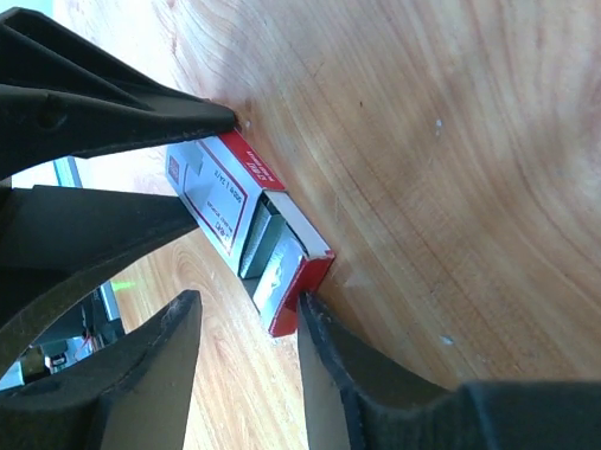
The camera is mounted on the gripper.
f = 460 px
distance from camera to point (82, 182) (centimeters): 46.5
estimated depth of point (299, 98) (centimeters): 14.5
point (102, 140) or point (210, 372) farther away: point (210, 372)
point (139, 301) range from camera (centimeters): 33.3
point (286, 59) depth from viewpoint (centimeters): 14.8
measured distance point (300, 38) to point (299, 98) (centimeters): 1.8
straight-line distance point (82, 182) to point (139, 301) (centimeters): 19.7
